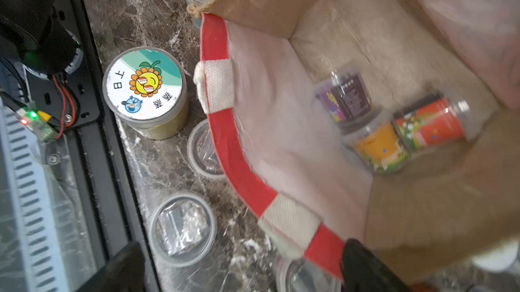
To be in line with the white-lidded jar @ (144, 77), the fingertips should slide 10.6cm to the left.
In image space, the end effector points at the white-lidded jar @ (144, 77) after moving up.
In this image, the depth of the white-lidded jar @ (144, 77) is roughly 23.9cm.
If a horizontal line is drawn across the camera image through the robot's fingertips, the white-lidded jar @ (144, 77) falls above it.
